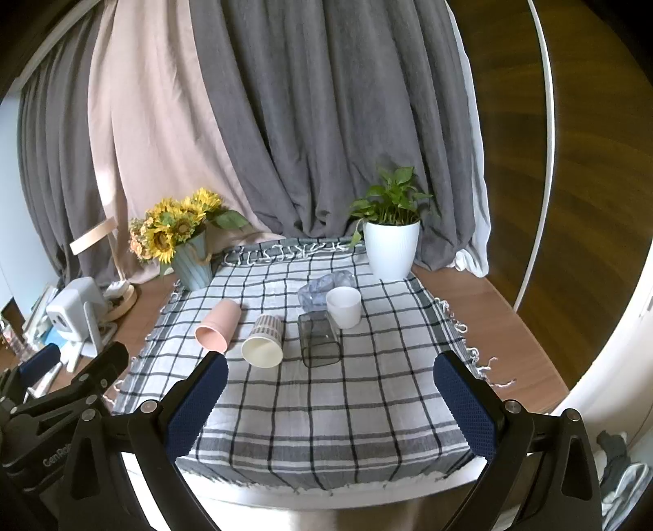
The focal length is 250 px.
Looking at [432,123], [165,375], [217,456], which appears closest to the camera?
[217,456]

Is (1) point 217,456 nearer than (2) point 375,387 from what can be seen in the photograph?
Yes

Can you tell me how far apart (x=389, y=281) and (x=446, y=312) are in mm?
172

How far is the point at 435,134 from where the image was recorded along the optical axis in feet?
1.52

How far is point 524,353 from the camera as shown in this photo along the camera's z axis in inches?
14.86

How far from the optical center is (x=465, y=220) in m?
0.56

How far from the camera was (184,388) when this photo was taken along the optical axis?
0.07 meters

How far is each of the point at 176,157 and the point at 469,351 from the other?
35.22 inches

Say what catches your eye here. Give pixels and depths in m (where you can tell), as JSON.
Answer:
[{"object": "white cup", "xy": [344, 301], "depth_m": 0.481}, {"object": "crumpled clear plastic cup", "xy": [323, 284]}, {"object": "checked cloth", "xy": [327, 409], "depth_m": 0.353}, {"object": "clear square tumbler", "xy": [319, 338]}, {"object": "potted green plant", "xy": [390, 233], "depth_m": 0.540}]

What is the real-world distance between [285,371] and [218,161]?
2.027 ft

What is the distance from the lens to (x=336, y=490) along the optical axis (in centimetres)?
29.7

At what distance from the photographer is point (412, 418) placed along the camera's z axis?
0.32 meters

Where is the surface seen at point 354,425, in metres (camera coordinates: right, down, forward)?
(0.036, 0.213, 0.325)

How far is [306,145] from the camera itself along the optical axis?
61.8cm

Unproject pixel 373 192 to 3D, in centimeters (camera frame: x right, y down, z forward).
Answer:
(9.2, -18.8, 51.0)

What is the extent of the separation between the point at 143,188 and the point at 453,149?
0.87 m

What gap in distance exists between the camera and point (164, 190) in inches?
24.20

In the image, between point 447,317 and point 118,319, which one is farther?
point 118,319
